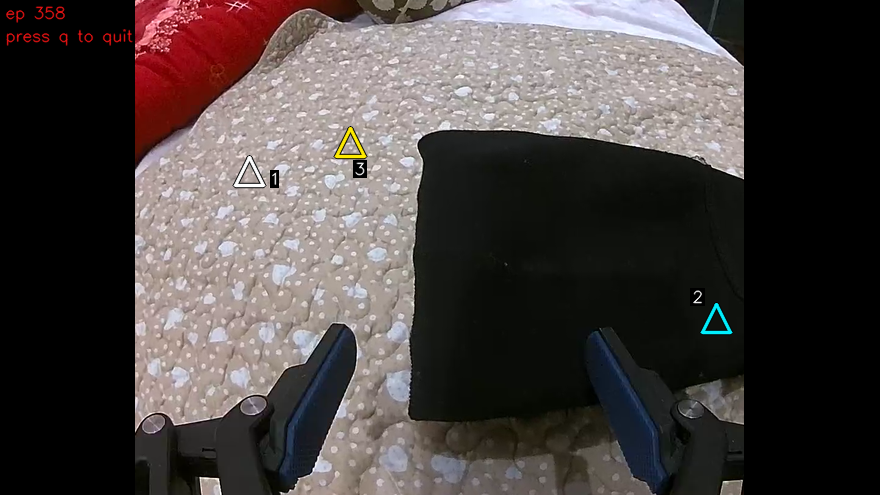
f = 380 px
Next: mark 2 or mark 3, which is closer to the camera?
mark 2
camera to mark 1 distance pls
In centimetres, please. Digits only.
30.2
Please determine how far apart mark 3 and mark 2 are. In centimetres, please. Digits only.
30.3
